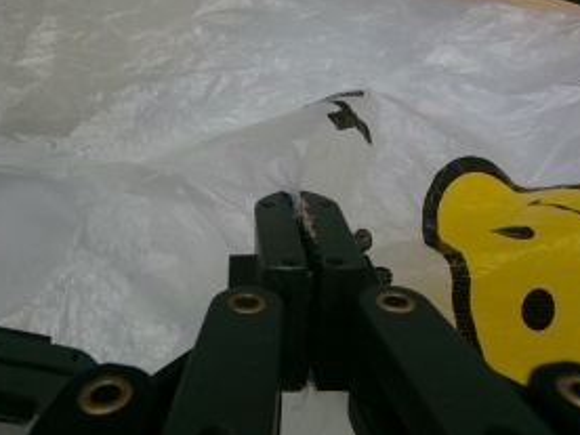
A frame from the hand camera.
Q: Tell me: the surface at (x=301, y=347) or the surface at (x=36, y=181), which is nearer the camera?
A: The nearer one is the surface at (x=301, y=347).
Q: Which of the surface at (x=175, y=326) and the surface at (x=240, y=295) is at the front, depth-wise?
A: Going with the surface at (x=240, y=295).
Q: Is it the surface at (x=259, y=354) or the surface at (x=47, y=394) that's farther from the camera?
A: the surface at (x=47, y=394)
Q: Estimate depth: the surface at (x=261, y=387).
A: Maybe 57 millimeters.
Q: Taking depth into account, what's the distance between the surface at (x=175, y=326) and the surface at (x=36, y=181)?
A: 110 millimeters
